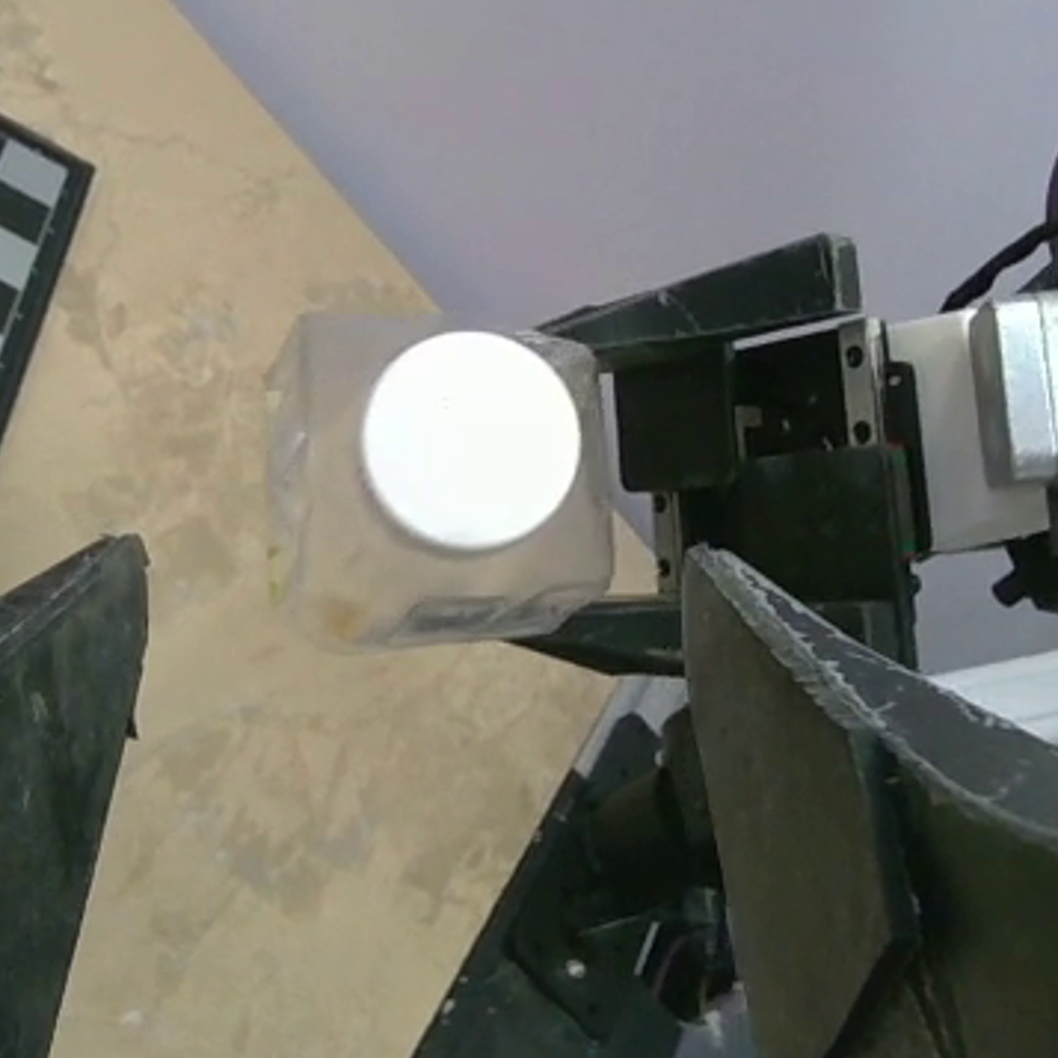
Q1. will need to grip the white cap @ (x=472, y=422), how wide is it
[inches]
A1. The span of the white cap @ (x=472, y=422) from edge to edge is 1.5in.

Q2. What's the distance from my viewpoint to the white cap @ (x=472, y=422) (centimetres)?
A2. The distance between the lens and the white cap @ (x=472, y=422) is 20.3cm.

